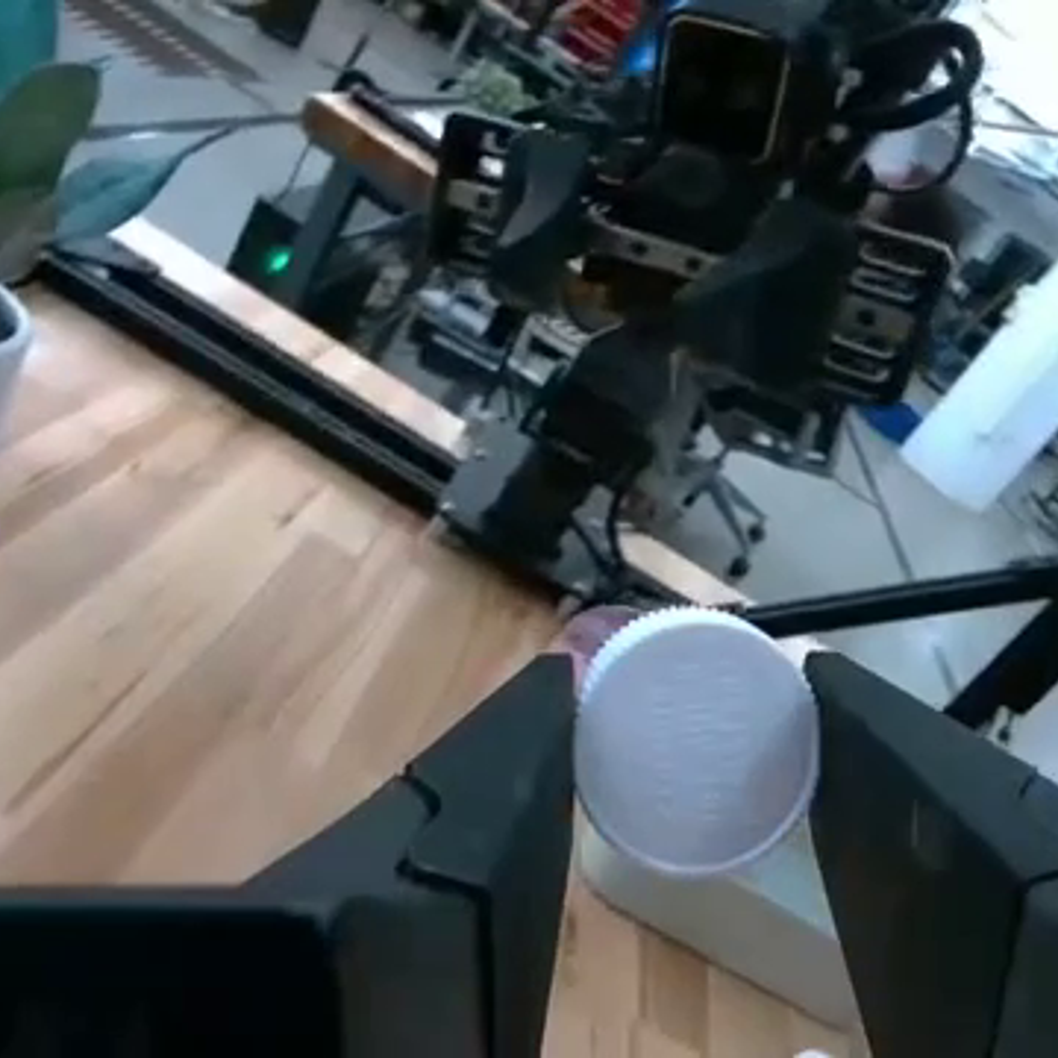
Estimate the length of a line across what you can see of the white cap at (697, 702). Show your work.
True size ≈ 2.6 cm
Endpoints: (697, 609), (697, 874)
Apparent size = 874 − 609 = 265 px
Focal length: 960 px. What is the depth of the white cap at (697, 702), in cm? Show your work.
Depth = focal length × true size / apparent size = 960 × 2.6 / 265 = 9.4 cm
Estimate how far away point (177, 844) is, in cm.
37.2
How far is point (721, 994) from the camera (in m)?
0.473
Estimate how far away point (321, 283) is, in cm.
182.6
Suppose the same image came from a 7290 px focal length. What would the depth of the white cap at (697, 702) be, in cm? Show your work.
Depth = focal length × true size / apparent size = 7290 × 2.6 / 265 = 71.5 cm
